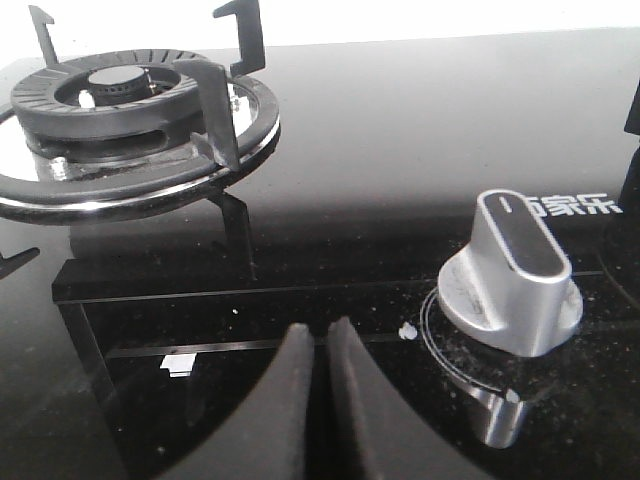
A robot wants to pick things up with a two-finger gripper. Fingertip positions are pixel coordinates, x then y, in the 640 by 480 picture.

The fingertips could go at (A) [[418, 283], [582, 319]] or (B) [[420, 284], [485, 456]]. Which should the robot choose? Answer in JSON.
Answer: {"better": "A", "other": "slips"}

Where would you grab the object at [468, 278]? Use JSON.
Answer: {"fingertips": [[411, 270], [582, 301]]}

